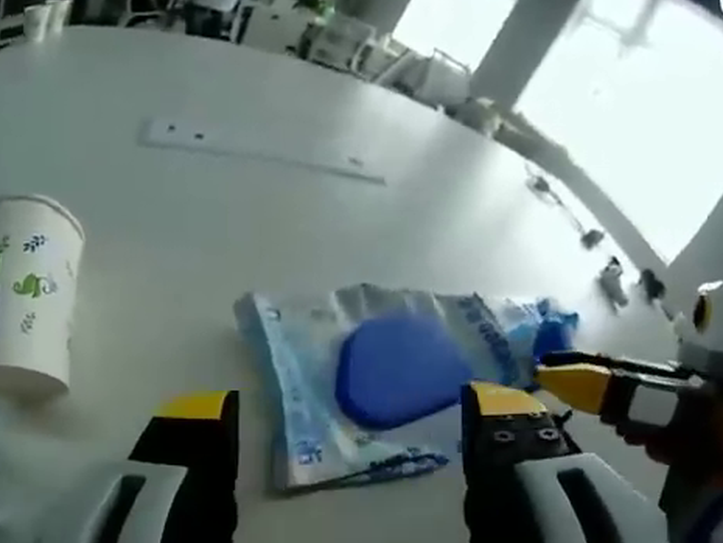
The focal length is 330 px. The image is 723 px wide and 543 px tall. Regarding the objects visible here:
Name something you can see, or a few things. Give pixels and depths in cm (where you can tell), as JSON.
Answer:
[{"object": "white table", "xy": [202, 226], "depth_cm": 22.2}, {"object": "paper cup", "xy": [25, 290]}, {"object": "long flat strip", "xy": [265, 151], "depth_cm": 33.2}, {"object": "pale wipes packet", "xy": [389, 374], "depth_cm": 19.7}]

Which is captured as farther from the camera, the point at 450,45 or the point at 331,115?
the point at 450,45

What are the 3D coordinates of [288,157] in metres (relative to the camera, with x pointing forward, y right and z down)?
(0.344, -0.080, -0.125)

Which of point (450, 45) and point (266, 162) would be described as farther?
point (450, 45)

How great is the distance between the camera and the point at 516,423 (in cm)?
8.2

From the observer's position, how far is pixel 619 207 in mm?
1649

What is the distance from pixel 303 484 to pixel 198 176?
0.250 m

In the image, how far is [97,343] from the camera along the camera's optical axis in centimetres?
13.0

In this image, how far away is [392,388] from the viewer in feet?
0.626

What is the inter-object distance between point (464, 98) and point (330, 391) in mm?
2385

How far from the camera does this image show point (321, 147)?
400mm

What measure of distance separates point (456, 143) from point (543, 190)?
0.432 metres

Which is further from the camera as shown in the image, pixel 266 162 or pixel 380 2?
pixel 380 2

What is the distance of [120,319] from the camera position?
0.146 m

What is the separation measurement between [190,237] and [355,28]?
123.09 inches

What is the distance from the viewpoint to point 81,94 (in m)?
0.251

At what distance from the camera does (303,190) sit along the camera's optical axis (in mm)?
313

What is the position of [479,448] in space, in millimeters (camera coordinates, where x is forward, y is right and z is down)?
(75, 32, 47)
